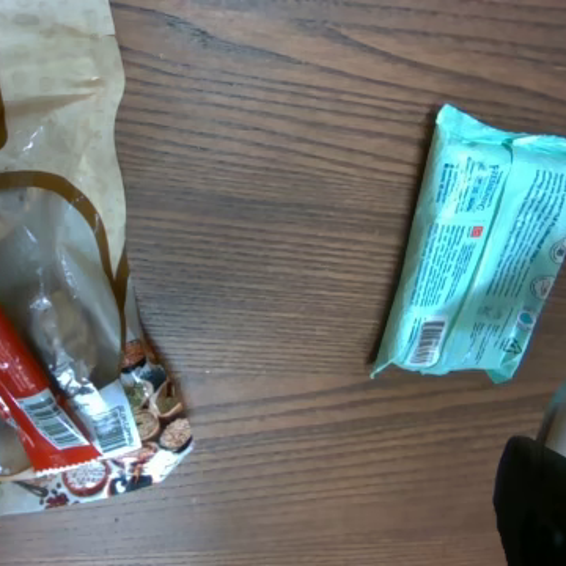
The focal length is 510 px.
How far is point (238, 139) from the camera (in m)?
0.215
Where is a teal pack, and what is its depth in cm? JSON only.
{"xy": [510, 181], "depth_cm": 21.6}
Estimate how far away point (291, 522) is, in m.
0.303
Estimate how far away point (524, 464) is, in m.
0.082
